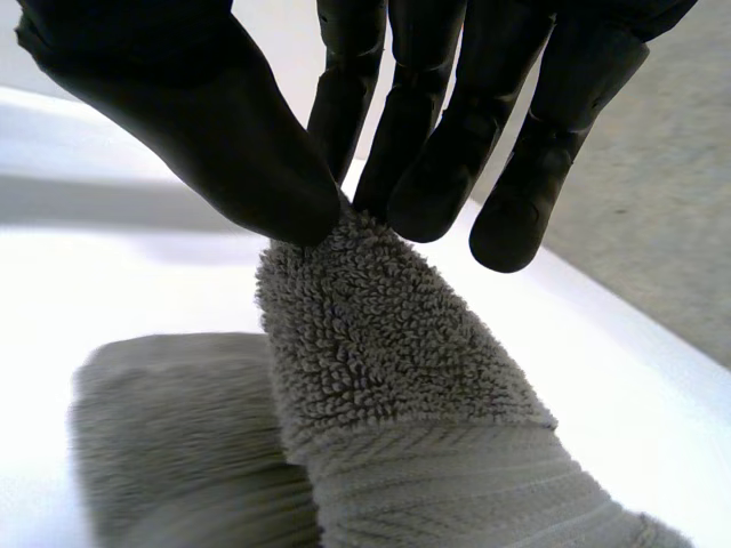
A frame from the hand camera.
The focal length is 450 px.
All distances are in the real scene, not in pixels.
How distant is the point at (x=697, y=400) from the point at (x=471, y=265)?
Around 247 mm.
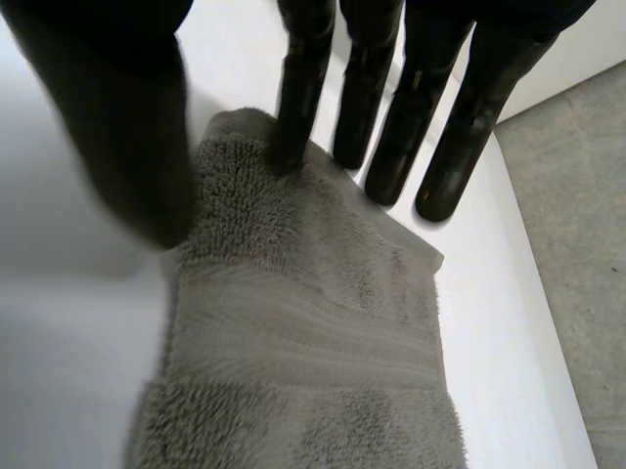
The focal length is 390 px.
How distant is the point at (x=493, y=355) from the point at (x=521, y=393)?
Around 65 mm.
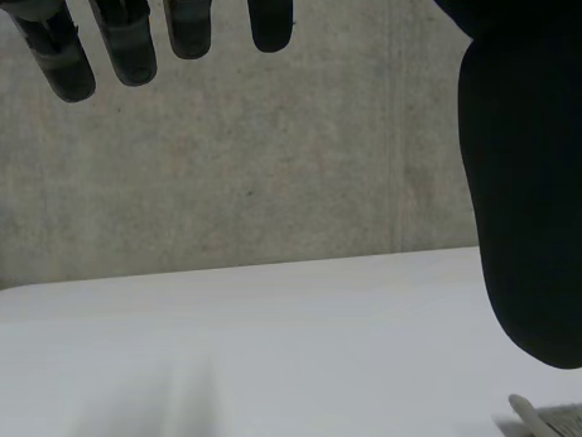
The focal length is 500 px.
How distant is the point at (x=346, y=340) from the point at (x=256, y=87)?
Around 376 mm.
